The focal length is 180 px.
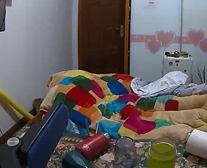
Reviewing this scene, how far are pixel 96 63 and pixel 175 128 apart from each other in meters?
2.535

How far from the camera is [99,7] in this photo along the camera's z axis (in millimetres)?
2910

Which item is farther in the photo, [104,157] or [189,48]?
[189,48]

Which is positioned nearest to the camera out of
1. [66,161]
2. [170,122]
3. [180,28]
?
[66,161]

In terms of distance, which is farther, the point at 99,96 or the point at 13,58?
the point at 13,58

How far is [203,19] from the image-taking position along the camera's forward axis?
205.8 cm

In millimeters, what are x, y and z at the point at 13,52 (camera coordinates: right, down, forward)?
(-910, -272, 1602)

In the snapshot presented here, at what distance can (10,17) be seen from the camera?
57.44 inches

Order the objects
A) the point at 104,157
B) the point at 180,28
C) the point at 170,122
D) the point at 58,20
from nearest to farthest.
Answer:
the point at 104,157 < the point at 170,122 < the point at 180,28 < the point at 58,20

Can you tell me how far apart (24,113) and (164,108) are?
1.344 meters

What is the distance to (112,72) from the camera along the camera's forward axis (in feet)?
10.496

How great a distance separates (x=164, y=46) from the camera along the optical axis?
2309mm

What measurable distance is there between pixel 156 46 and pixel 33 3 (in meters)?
1.712

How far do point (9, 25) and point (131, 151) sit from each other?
156.2cm

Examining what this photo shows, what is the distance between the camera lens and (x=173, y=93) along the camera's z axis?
3.561 feet

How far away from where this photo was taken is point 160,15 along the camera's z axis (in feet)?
7.203

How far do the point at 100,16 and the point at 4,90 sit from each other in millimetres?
2113

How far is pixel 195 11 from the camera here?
2.051 m

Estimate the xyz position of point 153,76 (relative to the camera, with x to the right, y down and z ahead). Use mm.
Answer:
(708, -95, 2452)

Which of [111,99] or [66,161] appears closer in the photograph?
[66,161]

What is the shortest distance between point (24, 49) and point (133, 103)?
4.429ft

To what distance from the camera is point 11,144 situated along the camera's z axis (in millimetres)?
85

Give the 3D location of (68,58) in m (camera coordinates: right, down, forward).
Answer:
(-0.624, -0.429, 3.068)
